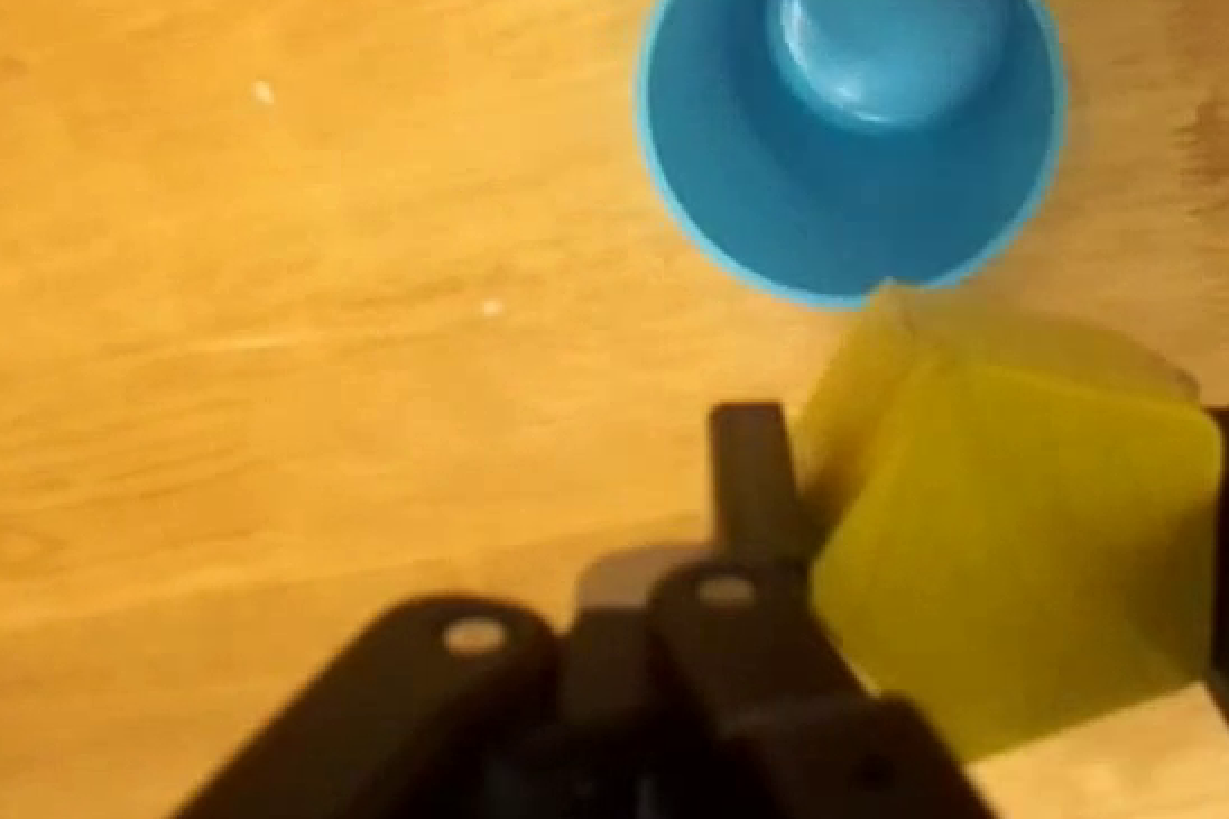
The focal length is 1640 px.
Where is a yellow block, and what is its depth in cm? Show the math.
Position in the image: (1003, 436)
Edges: (820, 515), (1214, 543)
Size in pixels = √((1214 − 820)² + (543 − 515)²) = 395 px
True size ≈ 3.6 cm
Distance = focal length × true size ÷ size in pixels = 1640 × 3.6 ÷ 395 = 14.9 cm
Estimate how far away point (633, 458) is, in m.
0.43
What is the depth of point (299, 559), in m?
0.47
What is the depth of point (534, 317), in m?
0.42
